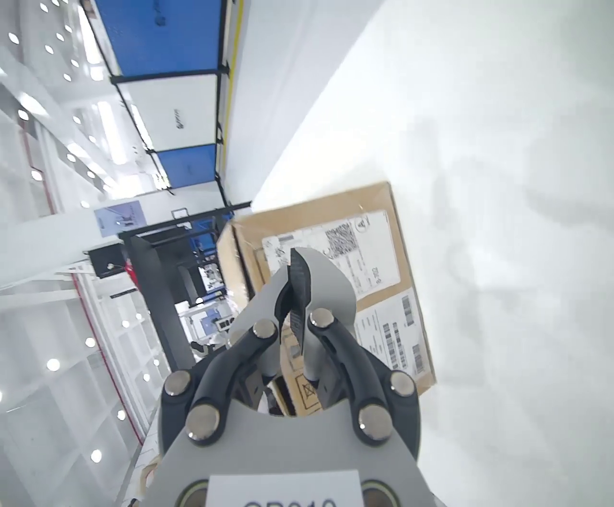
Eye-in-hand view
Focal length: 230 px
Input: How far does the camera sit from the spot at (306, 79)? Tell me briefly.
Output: Depth: 133.5 centimeters.
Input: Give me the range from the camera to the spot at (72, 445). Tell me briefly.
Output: Close to 296.7 centimeters.
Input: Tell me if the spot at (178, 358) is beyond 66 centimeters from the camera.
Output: yes
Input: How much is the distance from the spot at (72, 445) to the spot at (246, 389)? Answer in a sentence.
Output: That's roughly 490.6 centimeters.
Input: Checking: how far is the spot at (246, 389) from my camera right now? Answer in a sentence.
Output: I'd say 7.6 centimeters.
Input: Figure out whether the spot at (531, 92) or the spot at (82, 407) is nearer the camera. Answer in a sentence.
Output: The spot at (531, 92) is closer to the camera.
